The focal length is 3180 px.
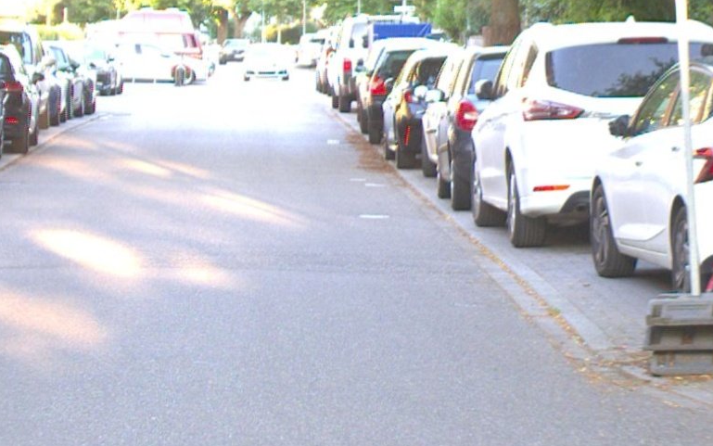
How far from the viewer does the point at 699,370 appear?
49.1ft

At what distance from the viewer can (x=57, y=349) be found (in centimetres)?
1566

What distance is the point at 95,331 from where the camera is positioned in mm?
16585

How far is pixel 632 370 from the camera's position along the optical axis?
50.7 ft

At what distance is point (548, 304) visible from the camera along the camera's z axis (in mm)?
18937

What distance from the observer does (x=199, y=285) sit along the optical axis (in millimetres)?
19258

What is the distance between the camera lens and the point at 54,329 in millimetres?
16709

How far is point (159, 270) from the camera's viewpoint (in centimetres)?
2068

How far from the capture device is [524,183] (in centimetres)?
2456

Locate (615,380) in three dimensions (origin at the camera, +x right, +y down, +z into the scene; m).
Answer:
(1.22, 0.73, 14.97)
